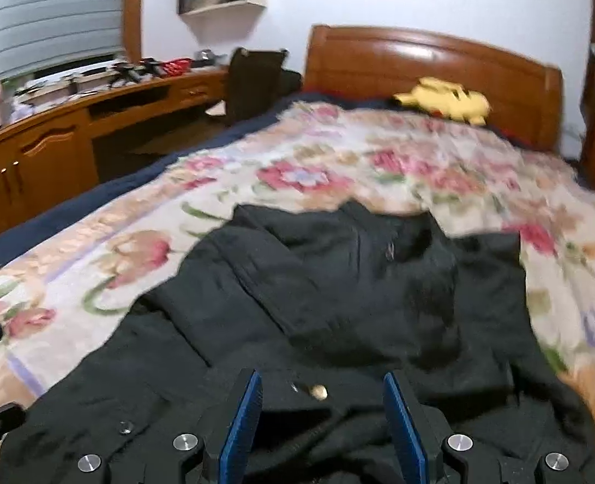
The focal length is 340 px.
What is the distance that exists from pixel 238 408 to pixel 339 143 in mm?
1103

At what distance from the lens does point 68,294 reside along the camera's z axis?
425 mm

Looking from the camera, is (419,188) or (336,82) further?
(336,82)

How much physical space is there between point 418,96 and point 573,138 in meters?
0.948

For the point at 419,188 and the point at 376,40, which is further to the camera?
the point at 376,40

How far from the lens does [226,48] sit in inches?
78.80

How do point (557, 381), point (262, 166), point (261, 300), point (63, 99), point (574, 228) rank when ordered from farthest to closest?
point (63, 99)
point (262, 166)
point (574, 228)
point (261, 300)
point (557, 381)

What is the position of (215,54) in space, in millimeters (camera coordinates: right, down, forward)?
(-554, -1263, 2043)

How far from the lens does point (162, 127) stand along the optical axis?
154.2 cm

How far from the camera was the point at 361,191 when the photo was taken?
0.747 m

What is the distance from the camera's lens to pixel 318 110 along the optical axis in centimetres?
152.1

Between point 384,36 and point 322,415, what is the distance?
1914mm

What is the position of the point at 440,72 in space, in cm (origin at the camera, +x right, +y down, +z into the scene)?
(70.4, -90.3, 154.2)

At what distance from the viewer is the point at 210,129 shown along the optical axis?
60.76 inches

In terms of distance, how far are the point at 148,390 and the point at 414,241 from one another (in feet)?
1.365

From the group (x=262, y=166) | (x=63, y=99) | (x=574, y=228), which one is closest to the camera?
(x=574, y=228)

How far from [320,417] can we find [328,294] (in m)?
0.186

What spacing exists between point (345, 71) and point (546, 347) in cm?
174.2

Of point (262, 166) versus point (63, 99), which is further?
point (63, 99)

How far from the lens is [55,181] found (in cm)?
100.7

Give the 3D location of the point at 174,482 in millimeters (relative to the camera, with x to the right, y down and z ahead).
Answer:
(-26, 47, 55)

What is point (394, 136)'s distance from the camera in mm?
1243

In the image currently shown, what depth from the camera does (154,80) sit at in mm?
1412
